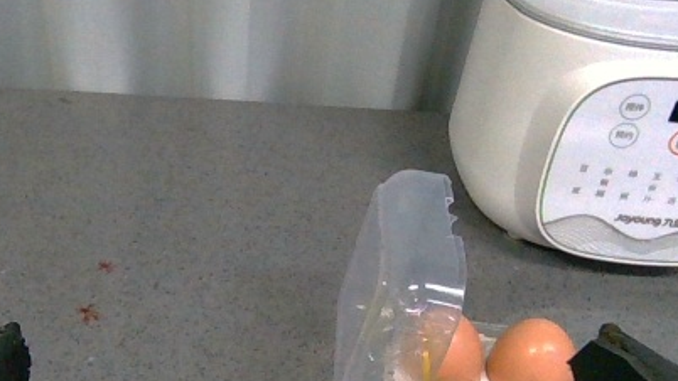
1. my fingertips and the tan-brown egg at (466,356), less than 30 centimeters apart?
Yes.
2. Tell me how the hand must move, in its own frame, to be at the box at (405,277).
Right: 5.1 centimeters; down: 7.6 centimeters; forward: 12.2 centimeters.
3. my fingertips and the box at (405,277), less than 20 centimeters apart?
Yes.
